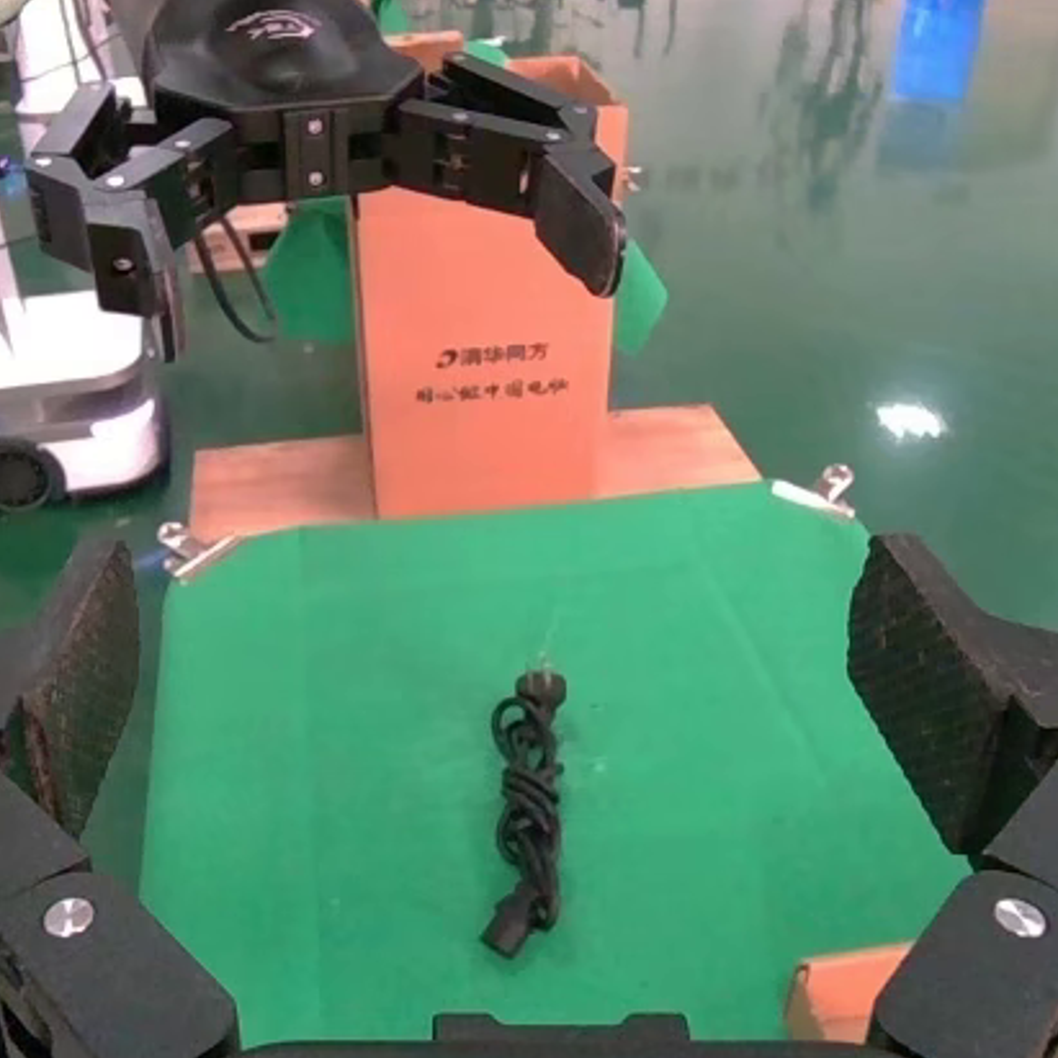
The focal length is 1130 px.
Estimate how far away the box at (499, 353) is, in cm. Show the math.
Physical span ≈ 34.9 cm
Edge pixels: (361, 353), (608, 353)
Apparent span = 608 - 361 = 247 px
Depth = focal length · physical span / apparent span = 1130 · 34.9 / 247 = 159.7 cm
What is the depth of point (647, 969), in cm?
62.0
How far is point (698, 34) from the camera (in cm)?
421.8
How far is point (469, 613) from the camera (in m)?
0.885
